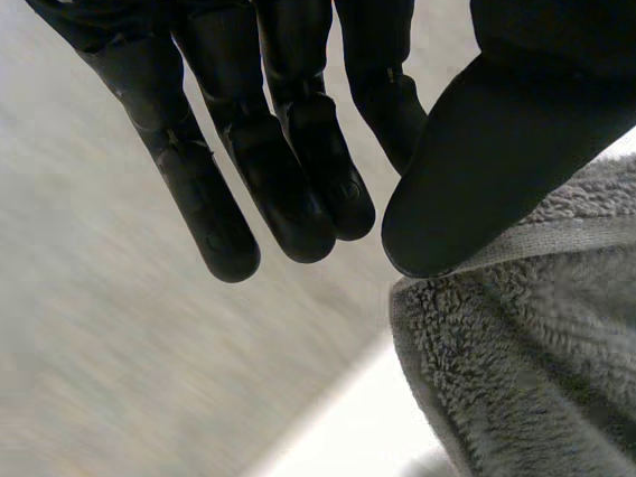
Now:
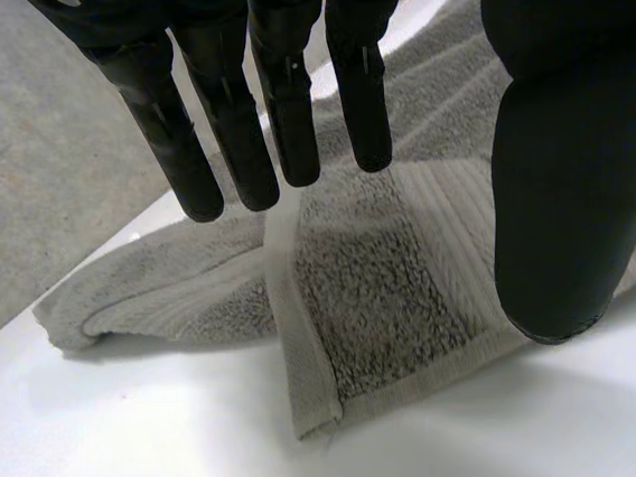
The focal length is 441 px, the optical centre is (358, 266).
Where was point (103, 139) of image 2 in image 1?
[286, 345]
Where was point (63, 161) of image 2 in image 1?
[251, 371]
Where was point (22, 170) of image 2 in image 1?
[219, 385]
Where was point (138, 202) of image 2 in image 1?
[312, 402]
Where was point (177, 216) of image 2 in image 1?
[359, 438]
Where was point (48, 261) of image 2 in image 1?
[232, 472]
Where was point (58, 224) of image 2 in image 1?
[243, 433]
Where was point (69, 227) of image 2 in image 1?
[252, 436]
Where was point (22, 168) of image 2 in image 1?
[219, 382]
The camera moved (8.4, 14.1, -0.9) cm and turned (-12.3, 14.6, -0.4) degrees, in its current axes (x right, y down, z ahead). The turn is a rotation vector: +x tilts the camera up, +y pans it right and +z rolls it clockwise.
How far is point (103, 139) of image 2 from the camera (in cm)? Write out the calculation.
Match in image 1: (286, 345)
Lens distortion: small
Without the rotation = (286, 345) rotated by (12.3, -14.6, 0.4) degrees = (164, 250)
Disparity in y = 250 - 139 = 111 px
Pixels from centre = 250 - 266 = -16 px
Depth = (focal length * move down - pixels from centre * move ahead) / disparity = (441 * 14.1 - (-16) * (-0.9)) / 111 = (6218.1 - 14.4) / 111 = 6203.7 / 111 = 55.9 cm
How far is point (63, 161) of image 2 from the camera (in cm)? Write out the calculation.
Match in image 1: (251, 371)
Lens distortion: small
Without the rotation = (251, 371) rotated by (12.3, -14.6, 0.4) degrees = (126, 278)
Disparity in y = 278 - 161 = 117 px
Pixels from centre = 278 - 266 = 12 px
Depth = (focal length * move down - pixels from centre * move ahead) / disparity = (441 * 14.1 - 12 * (-0.9)) / 117 = (6218.1 - (-10.8)) / 117 = 6228.9 / 117 = 53.2 cm
